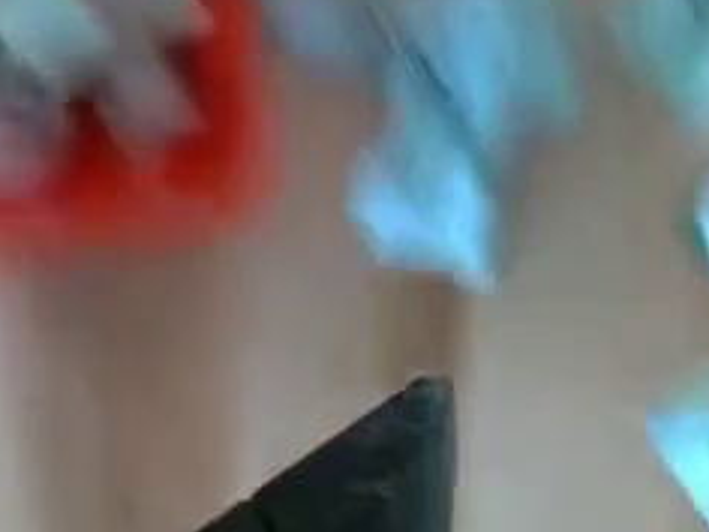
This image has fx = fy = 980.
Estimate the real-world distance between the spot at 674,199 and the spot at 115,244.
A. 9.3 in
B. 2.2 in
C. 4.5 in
C
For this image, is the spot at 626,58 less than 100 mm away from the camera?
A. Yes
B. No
B
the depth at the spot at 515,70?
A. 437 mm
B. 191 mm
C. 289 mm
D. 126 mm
B
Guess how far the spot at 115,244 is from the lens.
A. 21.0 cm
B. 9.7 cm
A
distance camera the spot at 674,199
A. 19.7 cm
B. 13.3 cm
A
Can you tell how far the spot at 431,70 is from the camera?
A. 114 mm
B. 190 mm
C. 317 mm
B
